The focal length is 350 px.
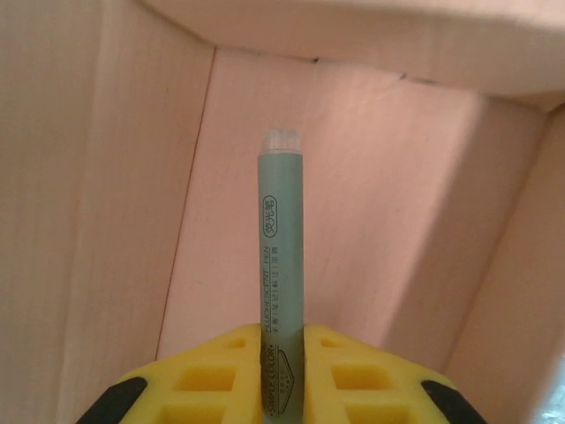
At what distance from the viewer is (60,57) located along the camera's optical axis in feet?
0.269

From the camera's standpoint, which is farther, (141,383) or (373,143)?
(373,143)

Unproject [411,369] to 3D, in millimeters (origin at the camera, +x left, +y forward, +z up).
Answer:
(-26, 66, -30)

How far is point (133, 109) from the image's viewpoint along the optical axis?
3.98 inches

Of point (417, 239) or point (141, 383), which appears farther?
point (417, 239)

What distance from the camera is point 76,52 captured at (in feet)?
0.276

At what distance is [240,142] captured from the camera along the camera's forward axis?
11.9cm

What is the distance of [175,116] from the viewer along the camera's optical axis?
0.376 feet

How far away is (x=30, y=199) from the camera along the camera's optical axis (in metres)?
0.086

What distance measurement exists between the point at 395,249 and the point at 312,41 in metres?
0.063

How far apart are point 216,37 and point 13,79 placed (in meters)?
0.057

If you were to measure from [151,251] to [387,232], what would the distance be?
8.2 cm

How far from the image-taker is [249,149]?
11.8 cm

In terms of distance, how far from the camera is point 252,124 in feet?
0.381

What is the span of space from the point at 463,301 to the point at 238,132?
0.285ft

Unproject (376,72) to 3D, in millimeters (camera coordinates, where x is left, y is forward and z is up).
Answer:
(-28, 99, 40)

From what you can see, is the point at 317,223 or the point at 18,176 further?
the point at 317,223
